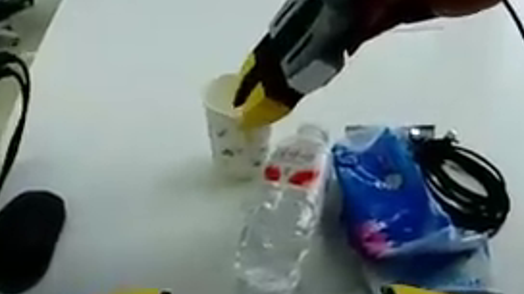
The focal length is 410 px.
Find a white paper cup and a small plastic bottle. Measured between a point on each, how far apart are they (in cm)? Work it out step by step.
White paper cup: at (237, 148), depth ≈ 35.2 cm
Small plastic bottle: at (280, 225), depth ≈ 28.2 cm
Offset across the image ≈ 6.1 cm
Depth offset = 35.2 - 28.2 = 7.0 cm
Distance = √(offset across the image² + depth offset²) = √(6.1² + 7.0²) = 9.3 cm
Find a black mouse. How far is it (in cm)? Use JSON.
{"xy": [24, 233], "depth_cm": 27.5}
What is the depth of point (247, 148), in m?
0.35
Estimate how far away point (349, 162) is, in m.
0.35
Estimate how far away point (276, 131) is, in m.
0.44
